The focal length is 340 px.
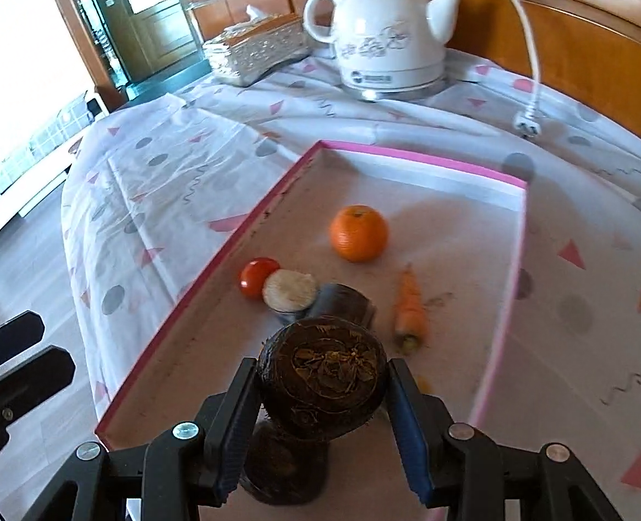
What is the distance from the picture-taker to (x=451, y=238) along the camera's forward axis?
0.772 feet

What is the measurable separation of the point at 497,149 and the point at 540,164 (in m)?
0.04

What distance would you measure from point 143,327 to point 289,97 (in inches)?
14.06

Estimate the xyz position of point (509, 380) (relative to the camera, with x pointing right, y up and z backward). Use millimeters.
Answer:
(111, -69, -168)

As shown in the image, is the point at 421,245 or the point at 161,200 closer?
the point at 421,245

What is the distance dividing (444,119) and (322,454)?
31.7 centimetres

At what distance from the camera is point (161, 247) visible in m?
0.30

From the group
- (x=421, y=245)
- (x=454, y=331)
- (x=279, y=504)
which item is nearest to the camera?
(x=279, y=504)

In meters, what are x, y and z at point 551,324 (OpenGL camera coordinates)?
(0.152, -0.040, -0.183)

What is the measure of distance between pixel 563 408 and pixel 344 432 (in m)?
0.15

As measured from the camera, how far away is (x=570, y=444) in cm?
13.5

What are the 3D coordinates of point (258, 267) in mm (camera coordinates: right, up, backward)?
(-41, -4, -222)

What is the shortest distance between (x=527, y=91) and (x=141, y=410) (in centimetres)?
52.0

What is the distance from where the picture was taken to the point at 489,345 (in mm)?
180

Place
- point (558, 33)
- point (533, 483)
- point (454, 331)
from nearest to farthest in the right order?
1. point (533, 483)
2. point (454, 331)
3. point (558, 33)

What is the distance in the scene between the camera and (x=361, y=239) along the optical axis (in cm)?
21.5

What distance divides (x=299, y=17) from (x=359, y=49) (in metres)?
0.27

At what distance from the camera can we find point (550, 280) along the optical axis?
0.20 metres

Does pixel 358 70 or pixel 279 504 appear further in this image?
pixel 358 70

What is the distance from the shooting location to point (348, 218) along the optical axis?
0.721 feet

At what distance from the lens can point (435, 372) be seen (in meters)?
0.18

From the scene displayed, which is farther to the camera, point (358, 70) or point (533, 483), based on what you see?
point (358, 70)

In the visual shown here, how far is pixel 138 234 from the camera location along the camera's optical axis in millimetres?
321
